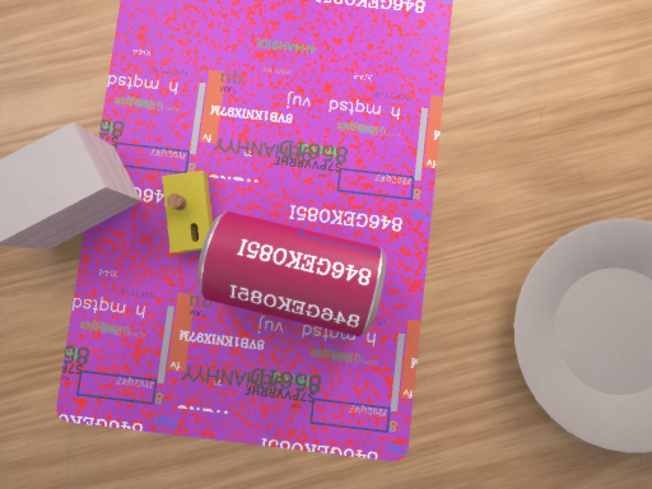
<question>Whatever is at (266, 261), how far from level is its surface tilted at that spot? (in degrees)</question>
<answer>7</answer>
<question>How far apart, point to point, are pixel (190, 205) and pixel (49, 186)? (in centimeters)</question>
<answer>9.4</answer>
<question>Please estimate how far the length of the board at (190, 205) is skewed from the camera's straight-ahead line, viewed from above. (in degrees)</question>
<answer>7</answer>
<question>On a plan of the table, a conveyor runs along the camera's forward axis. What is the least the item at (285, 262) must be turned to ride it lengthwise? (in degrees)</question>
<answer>76</answer>
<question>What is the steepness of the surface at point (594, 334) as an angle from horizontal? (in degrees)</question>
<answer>0</answer>
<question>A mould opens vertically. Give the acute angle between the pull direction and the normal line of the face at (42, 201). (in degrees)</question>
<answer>0</answer>
